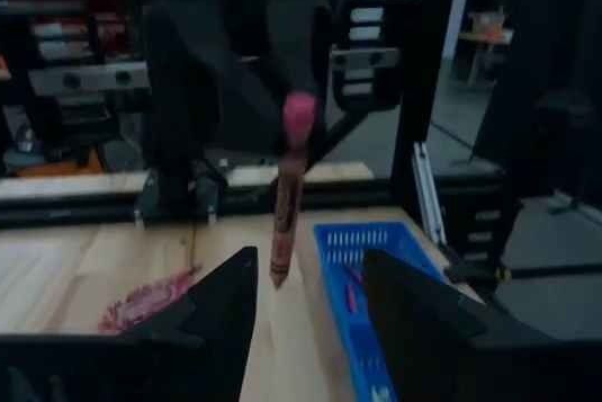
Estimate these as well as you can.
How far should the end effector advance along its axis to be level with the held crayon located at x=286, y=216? 3.1 centimeters
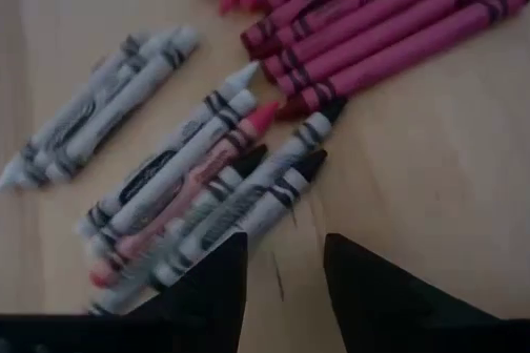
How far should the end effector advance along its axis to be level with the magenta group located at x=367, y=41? 3.0 centimeters
